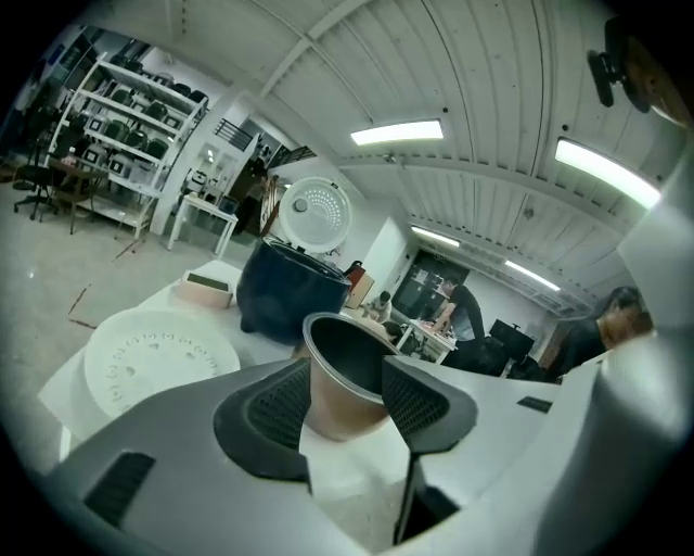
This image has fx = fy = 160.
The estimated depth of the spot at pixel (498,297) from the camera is 3.52 m.
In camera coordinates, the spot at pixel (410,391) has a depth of 0.07 m.
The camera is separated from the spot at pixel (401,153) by 2.13 m.
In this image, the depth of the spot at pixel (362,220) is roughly 3.94 m.
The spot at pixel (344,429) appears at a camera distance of 0.18 m.
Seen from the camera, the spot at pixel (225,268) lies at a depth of 0.57 m.
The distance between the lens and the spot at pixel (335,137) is 2.47 m.
